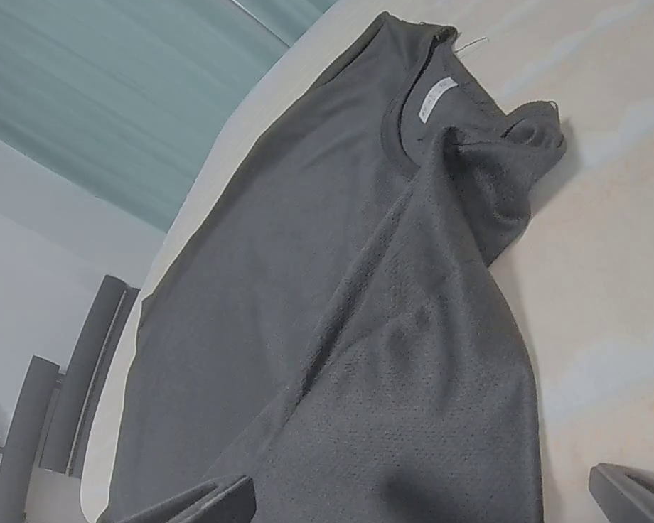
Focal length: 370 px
1. Based on this photo, what's the distance between the spot at pixel <291, 195> and the spot at pixel <234, 209> in inches? Return JSON.
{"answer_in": 5.9}
2. Estimate the camera's range to the spot at pixel <652, 470>. (in inches) Return JSON.
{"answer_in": 2.2}
3. More than 10 inches between the camera and the spot at pixel <234, 209>? Return JSON.
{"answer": true}
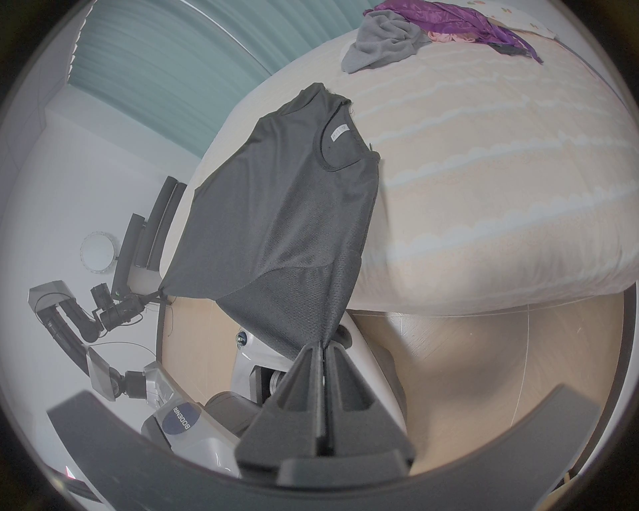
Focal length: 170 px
4. Based on this photo, what's the distance between the spot at pixel <431, 324> and the spot at pixel <417, 112> in inches? Return JSON.
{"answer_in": 21.4}
5. Estimate the camera's range to the spot at pixel <364, 110>. (in inches) Return JSON.
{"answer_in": 8.8}
6. More than 3.1 inches between the camera and the spot at pixel <417, 112>? Return JSON.
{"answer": true}
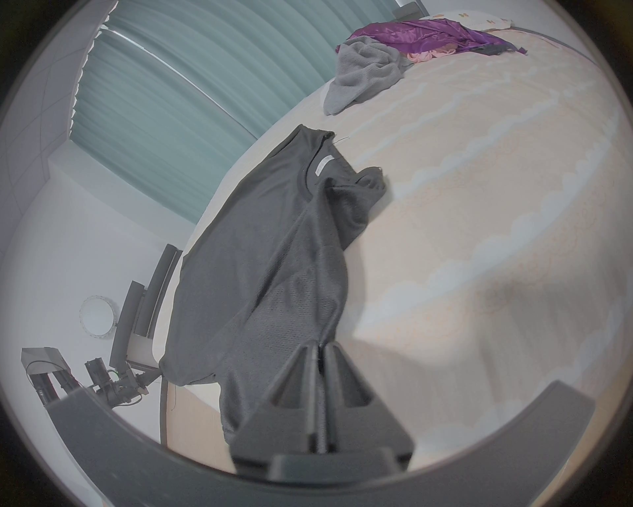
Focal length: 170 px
7. Based on this photo, what's the distance between the spot at pixel <163, 265> and the spot at pixel <254, 99> in inches? Return JSON.
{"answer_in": 82.7}
8. Estimate the camera's range to the spot at pixel <195, 209>. (in inches) Return JSON.
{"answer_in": 79.9}
9. More than 52 inches between the camera and the spot at pixel <163, 265>? Return JSON.
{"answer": true}
